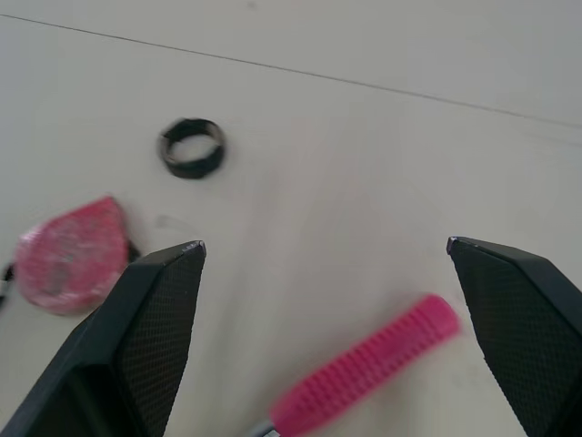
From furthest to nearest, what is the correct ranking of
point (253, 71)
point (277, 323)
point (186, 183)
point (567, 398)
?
point (253, 71)
point (186, 183)
point (277, 323)
point (567, 398)

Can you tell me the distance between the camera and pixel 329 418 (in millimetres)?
150

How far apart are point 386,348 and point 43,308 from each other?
0.564ft

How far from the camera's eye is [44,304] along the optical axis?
0.593 ft

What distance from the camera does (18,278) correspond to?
18.5cm

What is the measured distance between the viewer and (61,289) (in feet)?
0.593

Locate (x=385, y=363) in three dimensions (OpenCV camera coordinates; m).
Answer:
(0.041, 0.064, 0.156)

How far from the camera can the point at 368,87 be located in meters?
0.267

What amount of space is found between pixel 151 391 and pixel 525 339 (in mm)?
72

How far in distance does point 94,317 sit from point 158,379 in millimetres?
18

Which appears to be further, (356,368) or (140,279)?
(356,368)

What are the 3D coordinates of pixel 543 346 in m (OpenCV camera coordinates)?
(0.046, 0.023, 0.064)

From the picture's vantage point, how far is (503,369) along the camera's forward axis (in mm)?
77

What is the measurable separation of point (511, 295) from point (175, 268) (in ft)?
0.234

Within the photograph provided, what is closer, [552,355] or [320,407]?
[552,355]

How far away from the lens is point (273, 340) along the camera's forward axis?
177 millimetres

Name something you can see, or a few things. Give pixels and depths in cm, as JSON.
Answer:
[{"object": "hammer handle", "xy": [365, 378], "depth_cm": 15.3}]

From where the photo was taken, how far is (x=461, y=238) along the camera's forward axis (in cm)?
9.8
